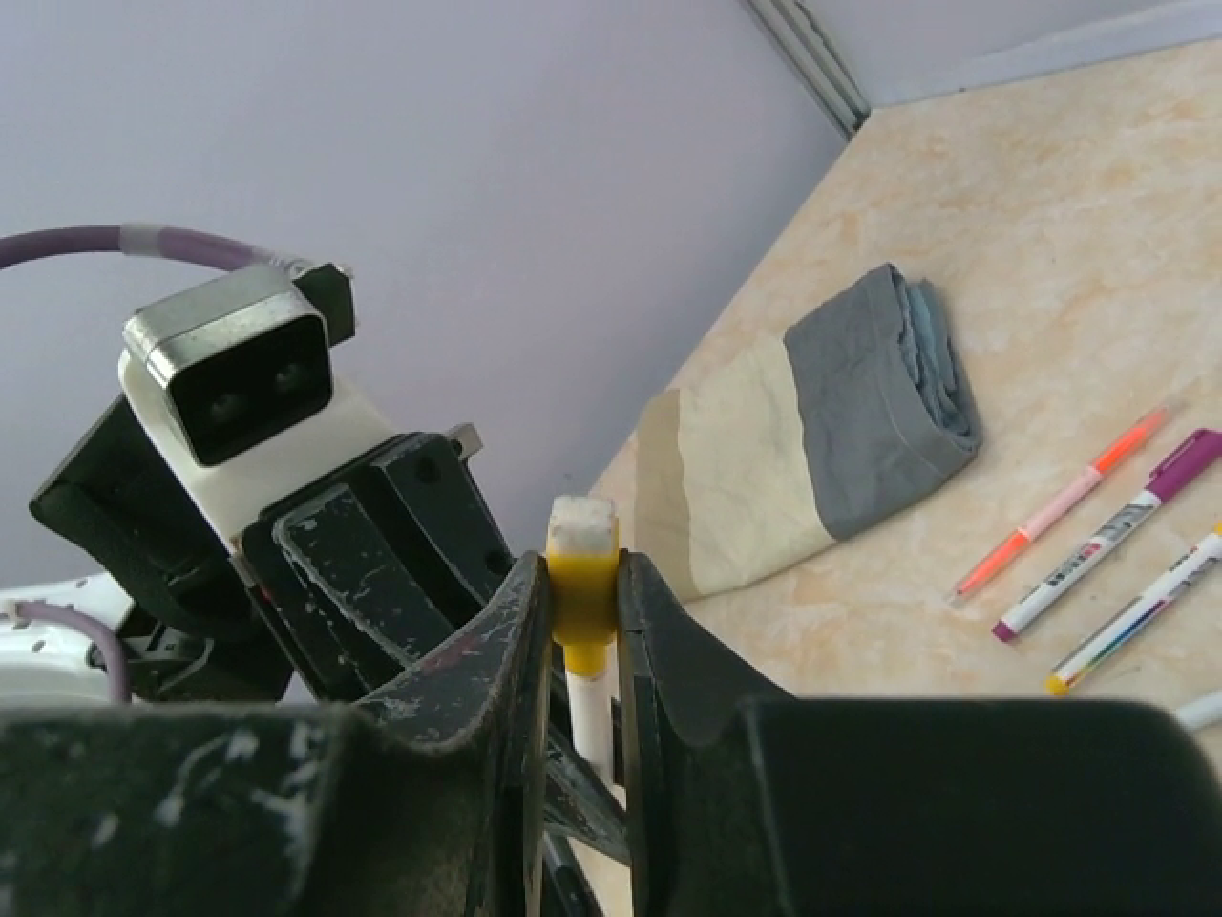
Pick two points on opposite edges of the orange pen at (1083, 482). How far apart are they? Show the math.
Real size ≈ 14.9 cm
Edges: (951, 602), (1170, 405)
Apparent size = √((1170 − 951)² + (602 − 405)²) = 295 px
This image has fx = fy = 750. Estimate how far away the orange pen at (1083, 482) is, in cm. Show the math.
Depth = focal length × real size ÷ apparent size = 750 × 14.9 ÷ 295 = 37.9 cm
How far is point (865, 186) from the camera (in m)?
0.71
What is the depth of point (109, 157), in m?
0.60
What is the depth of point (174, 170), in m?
0.62
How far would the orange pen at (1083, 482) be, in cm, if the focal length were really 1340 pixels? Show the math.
Depth = focal length × real size ÷ apparent size = 1340 × 14.9 ÷ 295 = 67.7 cm
